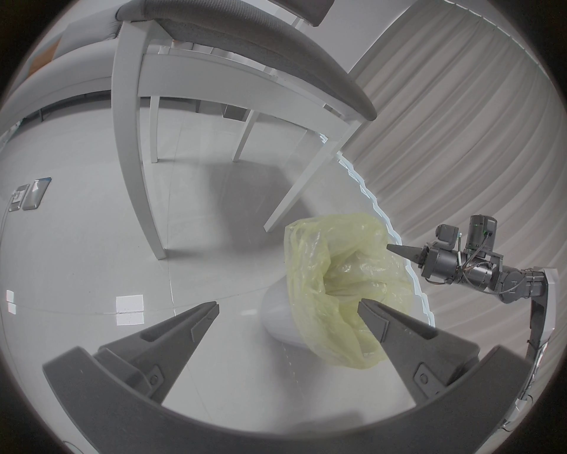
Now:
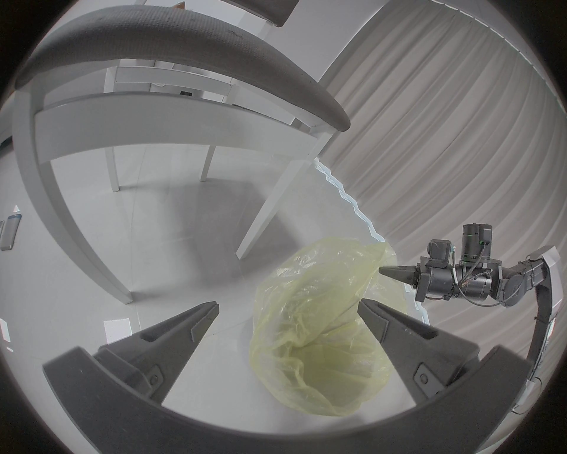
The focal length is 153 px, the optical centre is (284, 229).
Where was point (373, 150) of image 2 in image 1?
[396, 148]
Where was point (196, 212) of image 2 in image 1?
[229, 187]
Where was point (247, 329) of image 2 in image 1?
[268, 294]
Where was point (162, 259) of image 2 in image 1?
[197, 224]
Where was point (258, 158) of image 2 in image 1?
[285, 147]
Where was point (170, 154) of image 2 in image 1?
[205, 136]
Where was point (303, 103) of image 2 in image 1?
[344, 95]
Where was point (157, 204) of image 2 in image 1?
[193, 176]
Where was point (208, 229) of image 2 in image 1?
[240, 203]
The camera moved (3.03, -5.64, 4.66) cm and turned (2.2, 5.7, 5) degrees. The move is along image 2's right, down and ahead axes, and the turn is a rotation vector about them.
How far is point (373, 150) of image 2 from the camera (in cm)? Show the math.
In image 1: (396, 148)
Lens distortion: too large to triangulate
Depth ≈ 117.5 cm
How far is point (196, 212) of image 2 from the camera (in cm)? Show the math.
In image 1: (229, 187)
Lens distortion: too large to triangulate
Depth ≈ 47.8 cm
